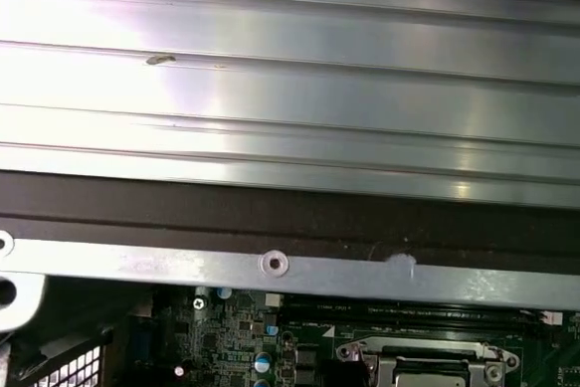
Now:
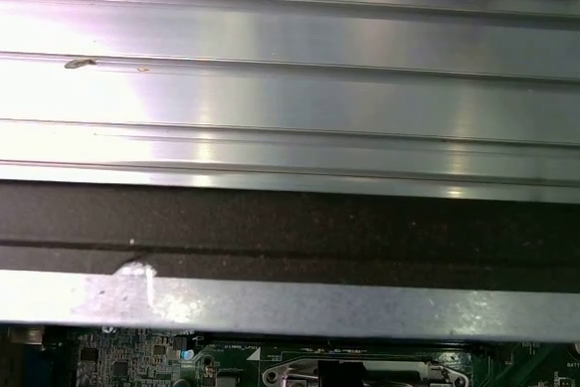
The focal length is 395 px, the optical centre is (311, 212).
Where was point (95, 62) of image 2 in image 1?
[175, 58]
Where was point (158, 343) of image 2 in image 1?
[243, 320]
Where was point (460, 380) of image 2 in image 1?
[511, 360]
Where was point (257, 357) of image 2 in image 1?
[331, 334]
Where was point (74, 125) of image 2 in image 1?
[155, 118]
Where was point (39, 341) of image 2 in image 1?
[148, 314]
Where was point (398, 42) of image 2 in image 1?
[459, 48]
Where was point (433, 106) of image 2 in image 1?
[489, 110]
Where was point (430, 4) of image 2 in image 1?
[490, 13]
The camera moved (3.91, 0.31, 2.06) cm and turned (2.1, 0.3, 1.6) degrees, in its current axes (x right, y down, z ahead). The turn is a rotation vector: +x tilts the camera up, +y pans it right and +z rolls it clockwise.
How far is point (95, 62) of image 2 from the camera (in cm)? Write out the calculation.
In image 1: (175, 58)
Lens distortion: small
With the camera's turn undone = (175, 58) rotated by (-2.1, -0.3, -1.6) degrees = (171, 78)
Disparity in x = 171 - 95 = 76 px
Pixels from centre = 171 - 311 = -140 px
Depth = (focal length × move right - pixels from centre × move ahead) / disparity = (395 × 3.91 - (-140) × 2.06) / 76 = (1544.45 - (-288.4)) / 76 = 1832.85 / 76 = 24.1 cm
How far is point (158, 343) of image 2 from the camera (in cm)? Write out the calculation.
In image 1: (243, 320)
Lens distortion: small
With the camera's turn undone = (243, 320) rotated by (-2.1, -0.3, -1.6) degrees = (243, 338)
Disparity in x = 243 - 158 = 85 px
Pixels from centre = 243 - 311 = -68 px
Depth = (focal length × move right - pixels from centre × move ahead) / disparity = (395 × 3.91 - (-68) × 2.06) / 85 = (1544.45 - (-140.08)) / 85 = 1684.53 / 85 = 19.8 cm
